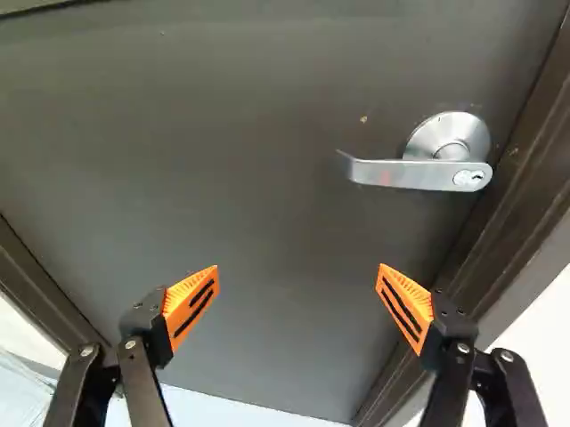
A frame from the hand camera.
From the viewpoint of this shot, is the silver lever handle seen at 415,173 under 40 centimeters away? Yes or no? Yes
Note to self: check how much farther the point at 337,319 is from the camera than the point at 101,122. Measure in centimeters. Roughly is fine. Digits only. 15
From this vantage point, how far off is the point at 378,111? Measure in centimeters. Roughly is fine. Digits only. 23
